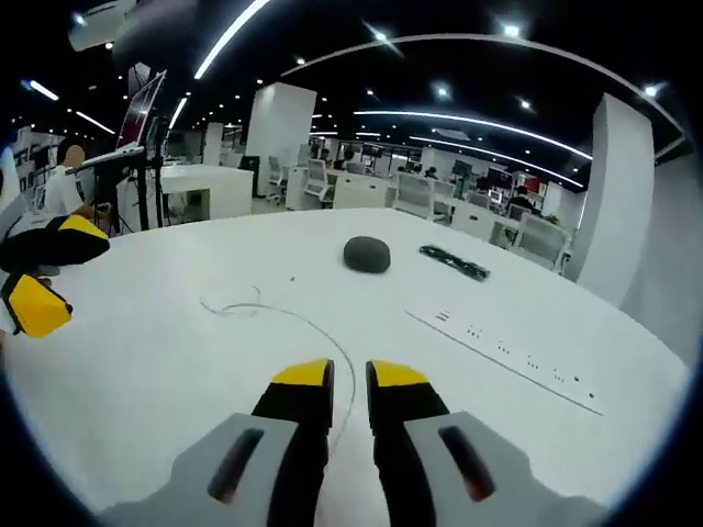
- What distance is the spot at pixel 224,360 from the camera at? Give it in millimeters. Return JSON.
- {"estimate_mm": 151}
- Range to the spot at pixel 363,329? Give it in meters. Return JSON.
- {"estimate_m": 0.219}
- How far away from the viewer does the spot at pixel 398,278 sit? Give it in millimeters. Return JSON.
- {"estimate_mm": 339}
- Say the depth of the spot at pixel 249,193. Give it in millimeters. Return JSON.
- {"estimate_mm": 1805}
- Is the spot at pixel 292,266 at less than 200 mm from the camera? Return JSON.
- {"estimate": false}
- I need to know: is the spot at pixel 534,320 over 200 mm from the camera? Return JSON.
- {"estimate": true}
